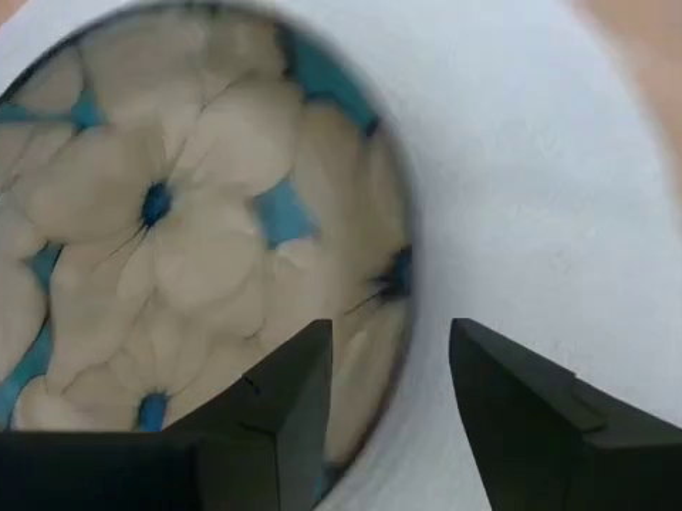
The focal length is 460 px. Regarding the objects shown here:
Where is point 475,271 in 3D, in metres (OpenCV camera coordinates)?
(0.046, 0.006, 0.156)

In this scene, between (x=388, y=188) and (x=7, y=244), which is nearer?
(x=388, y=188)

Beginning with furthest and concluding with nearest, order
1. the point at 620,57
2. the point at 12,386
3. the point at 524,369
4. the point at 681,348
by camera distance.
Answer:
the point at 12,386 > the point at 620,57 > the point at 681,348 > the point at 524,369

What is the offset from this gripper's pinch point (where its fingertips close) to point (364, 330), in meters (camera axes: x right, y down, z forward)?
(-0.005, 0.004, 0.036)

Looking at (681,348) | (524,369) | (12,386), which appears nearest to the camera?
(524,369)

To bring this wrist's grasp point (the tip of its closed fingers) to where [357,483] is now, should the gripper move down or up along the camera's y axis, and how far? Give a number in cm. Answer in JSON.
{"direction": "down", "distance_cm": 5.9}

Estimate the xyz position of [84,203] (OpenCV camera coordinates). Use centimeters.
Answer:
(-11.3, -2.3, 20.3)

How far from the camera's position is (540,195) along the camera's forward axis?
0.503ft

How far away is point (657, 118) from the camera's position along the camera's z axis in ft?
0.49

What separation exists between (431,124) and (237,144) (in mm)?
75

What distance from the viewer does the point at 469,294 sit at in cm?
15.5

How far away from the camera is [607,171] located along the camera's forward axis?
0.486 ft

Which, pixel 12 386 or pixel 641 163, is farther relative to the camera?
pixel 12 386

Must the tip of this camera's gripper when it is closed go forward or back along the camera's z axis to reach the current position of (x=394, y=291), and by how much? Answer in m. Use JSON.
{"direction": "forward", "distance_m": 0.033}

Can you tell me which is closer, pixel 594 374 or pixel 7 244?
pixel 594 374

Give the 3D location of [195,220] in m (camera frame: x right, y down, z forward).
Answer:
(-0.058, -0.014, 0.184)

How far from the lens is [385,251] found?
14.5 cm

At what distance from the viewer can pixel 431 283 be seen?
160 millimetres

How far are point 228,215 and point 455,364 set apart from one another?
11.3 cm

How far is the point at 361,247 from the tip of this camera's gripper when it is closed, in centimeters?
4.7

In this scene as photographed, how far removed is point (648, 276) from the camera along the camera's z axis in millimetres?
140

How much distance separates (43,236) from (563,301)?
21.4 centimetres

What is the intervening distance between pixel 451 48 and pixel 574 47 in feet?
0.14

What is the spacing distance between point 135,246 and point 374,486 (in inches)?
5.18

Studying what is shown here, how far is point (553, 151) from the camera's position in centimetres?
15.4

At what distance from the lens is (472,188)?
16.1cm

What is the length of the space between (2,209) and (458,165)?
0.20 meters
